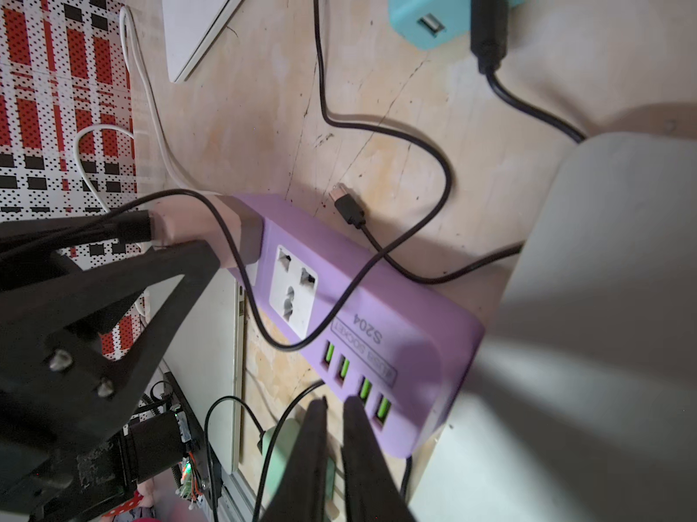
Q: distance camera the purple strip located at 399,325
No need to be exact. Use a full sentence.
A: The purple strip located at 399,325 has a depth from the camera of 4 inches.
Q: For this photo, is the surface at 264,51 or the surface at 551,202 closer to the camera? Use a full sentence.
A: Between the surface at 264,51 and the surface at 551,202, the lens is nearest to the surface at 551,202.
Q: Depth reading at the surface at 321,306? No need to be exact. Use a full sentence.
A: The surface at 321,306 sits 5 inches from the camera.
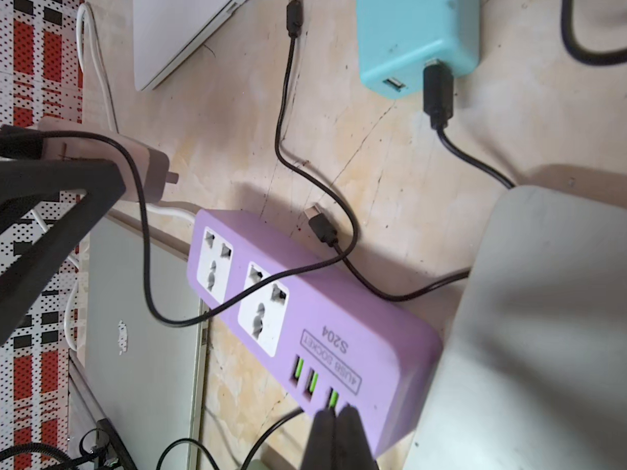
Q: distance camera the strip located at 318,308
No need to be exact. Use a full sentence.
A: The strip located at 318,308 has a depth from the camera of 6 inches.
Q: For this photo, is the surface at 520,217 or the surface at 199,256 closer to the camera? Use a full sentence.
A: Between the surface at 520,217 and the surface at 199,256, the lens is nearest to the surface at 520,217.
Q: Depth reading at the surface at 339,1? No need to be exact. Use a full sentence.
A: The surface at 339,1 sits 7 inches from the camera.
